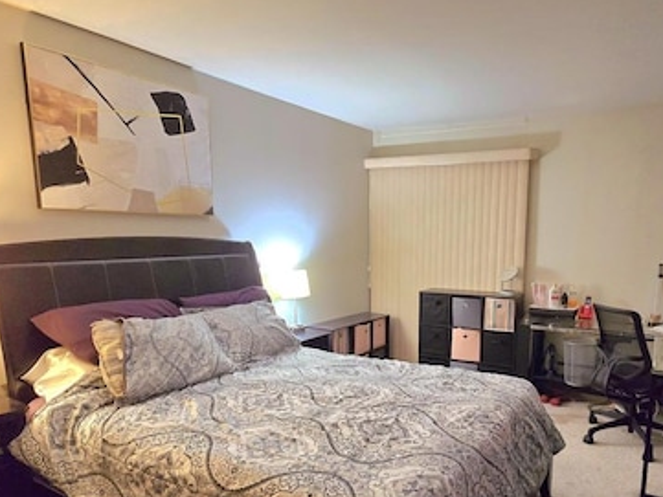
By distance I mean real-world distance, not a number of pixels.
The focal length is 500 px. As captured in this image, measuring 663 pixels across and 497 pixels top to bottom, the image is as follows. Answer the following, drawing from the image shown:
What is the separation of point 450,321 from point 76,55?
332 centimetres

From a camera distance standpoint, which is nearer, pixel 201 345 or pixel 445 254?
pixel 201 345

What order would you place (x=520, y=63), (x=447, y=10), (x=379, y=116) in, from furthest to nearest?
(x=379, y=116) > (x=520, y=63) > (x=447, y=10)

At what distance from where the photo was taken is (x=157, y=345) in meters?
2.44

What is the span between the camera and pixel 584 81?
11.0ft

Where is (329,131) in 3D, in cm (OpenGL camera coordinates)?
(4, 103, -475)

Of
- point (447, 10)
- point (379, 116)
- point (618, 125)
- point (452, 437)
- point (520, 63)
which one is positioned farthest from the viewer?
point (379, 116)

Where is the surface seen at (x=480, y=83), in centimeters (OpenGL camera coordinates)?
(106, 113, -349)

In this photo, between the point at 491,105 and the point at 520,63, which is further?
the point at 491,105

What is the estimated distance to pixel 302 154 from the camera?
4421 millimetres

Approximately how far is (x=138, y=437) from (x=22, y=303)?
1136 mm

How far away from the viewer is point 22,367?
259 centimetres

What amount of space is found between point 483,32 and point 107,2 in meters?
1.82

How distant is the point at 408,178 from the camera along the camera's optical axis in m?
5.02

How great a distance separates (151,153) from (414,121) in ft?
8.07

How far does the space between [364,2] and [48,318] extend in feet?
6.92

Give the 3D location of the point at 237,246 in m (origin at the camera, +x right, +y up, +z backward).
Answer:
(-0.62, -0.01, -3.74)

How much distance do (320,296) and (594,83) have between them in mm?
2806

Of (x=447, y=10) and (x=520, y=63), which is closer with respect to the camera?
(x=447, y=10)

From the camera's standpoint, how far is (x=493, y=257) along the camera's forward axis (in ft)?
15.0

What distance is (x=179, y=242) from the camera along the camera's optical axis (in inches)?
134

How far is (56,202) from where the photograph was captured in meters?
2.92

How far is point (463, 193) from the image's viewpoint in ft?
15.4
